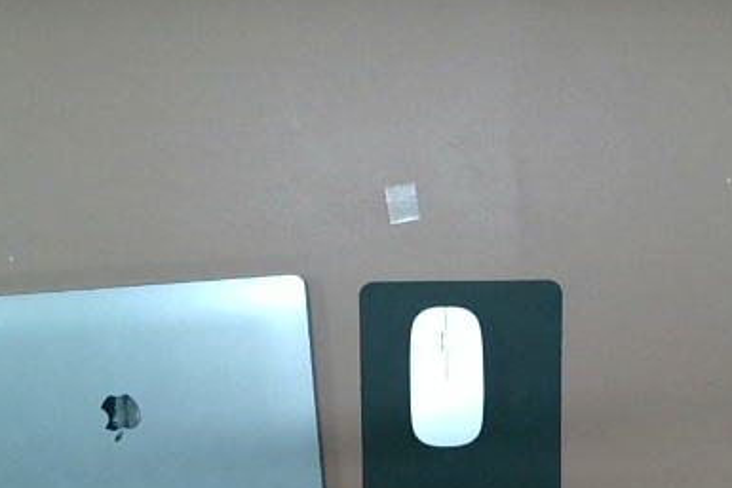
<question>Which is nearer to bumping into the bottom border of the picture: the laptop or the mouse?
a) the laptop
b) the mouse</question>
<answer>a)</answer>
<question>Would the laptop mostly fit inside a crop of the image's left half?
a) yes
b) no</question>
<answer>a)</answer>
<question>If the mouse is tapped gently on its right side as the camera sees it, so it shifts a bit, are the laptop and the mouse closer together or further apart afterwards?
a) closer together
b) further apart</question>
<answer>a)</answer>
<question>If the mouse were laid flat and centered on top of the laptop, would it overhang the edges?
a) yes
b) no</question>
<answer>b)</answer>
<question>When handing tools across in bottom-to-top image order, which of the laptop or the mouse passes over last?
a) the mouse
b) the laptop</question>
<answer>a)</answer>
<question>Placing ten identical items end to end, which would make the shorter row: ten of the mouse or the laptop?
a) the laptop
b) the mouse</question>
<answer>b)</answer>
